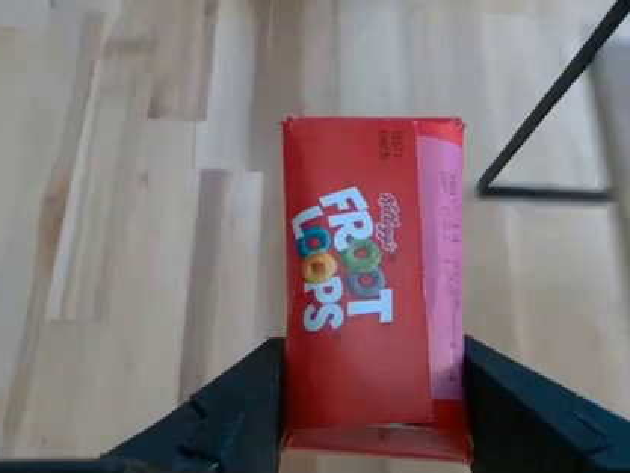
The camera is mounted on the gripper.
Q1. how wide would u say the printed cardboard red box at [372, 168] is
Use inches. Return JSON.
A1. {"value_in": 1.3}

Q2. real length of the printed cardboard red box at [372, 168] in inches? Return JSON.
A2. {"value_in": 2.7}

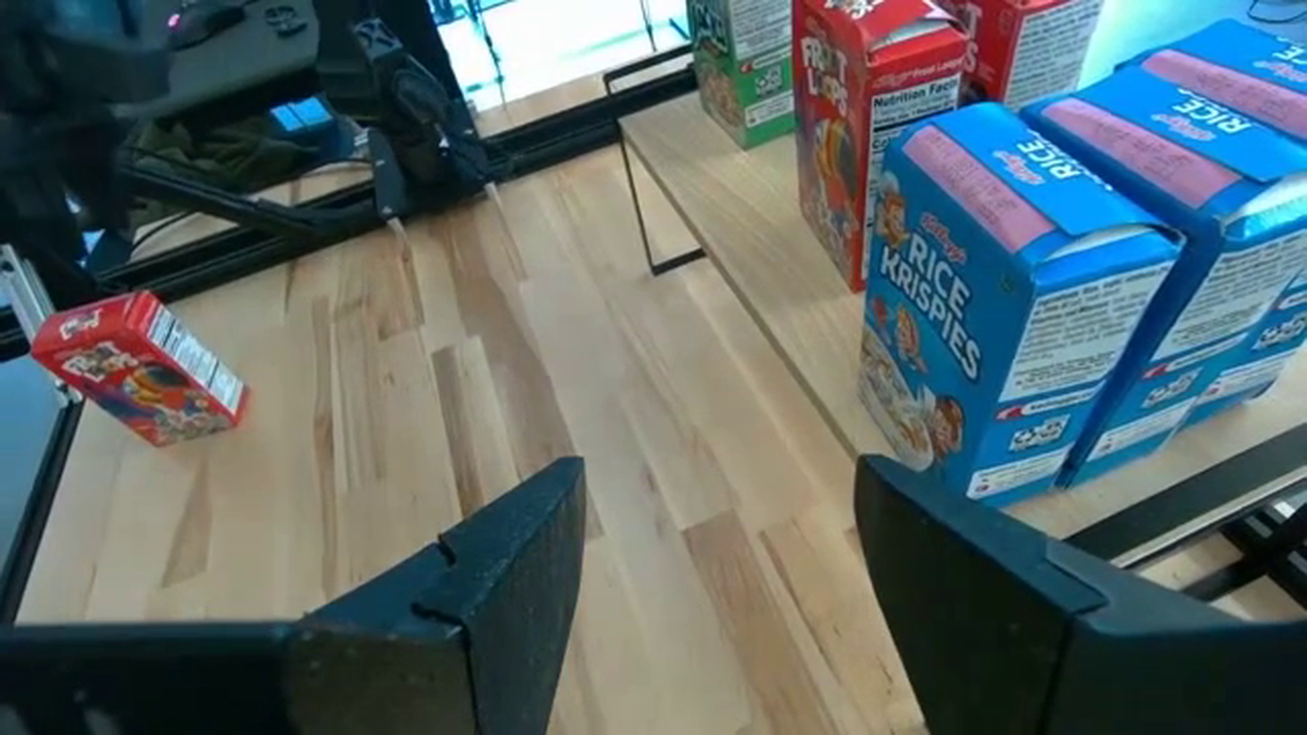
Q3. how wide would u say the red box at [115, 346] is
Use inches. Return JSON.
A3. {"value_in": 3.5}

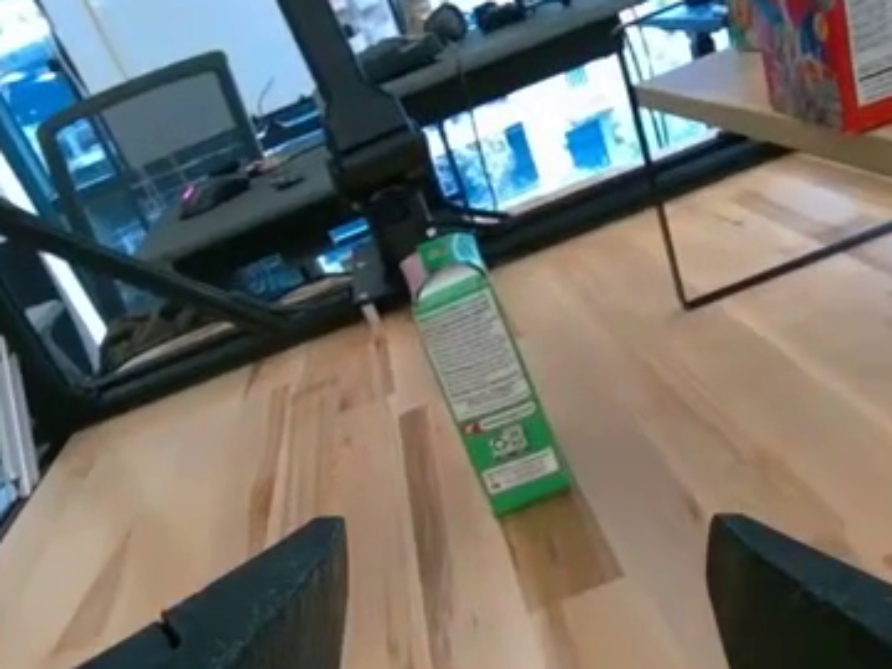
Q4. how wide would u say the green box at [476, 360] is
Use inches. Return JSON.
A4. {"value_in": 1.5}

